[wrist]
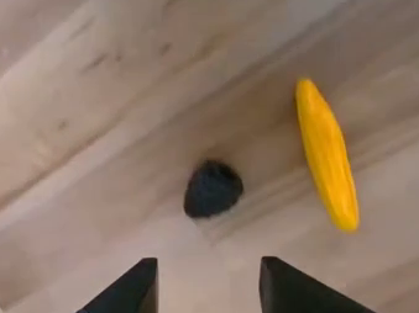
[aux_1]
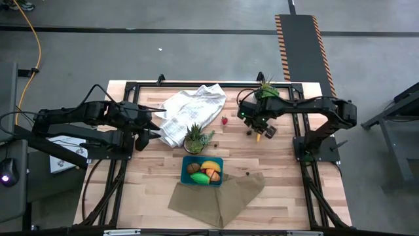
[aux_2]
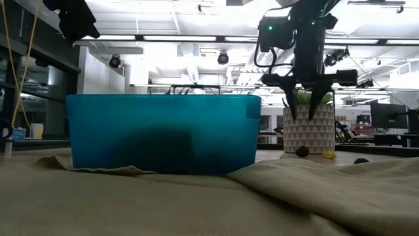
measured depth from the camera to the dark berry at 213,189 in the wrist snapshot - 164 millimeters
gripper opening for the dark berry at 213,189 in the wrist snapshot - 21 millimeters
